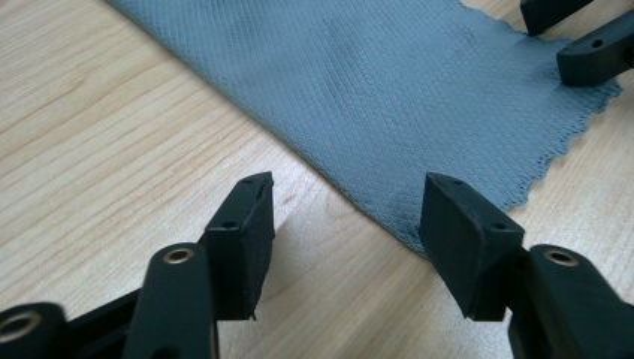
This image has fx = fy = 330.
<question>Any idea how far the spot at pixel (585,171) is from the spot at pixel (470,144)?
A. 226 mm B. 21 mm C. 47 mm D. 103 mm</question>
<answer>C</answer>
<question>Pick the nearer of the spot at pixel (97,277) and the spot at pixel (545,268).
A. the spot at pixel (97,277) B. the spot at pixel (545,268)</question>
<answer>B</answer>
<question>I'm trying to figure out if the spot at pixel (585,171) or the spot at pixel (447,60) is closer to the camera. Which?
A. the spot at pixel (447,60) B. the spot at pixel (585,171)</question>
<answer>B</answer>
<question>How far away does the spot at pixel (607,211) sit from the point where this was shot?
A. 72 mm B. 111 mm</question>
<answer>B</answer>
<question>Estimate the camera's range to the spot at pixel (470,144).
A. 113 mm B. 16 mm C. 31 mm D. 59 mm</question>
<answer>A</answer>
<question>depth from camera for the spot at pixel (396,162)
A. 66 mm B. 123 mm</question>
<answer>B</answer>
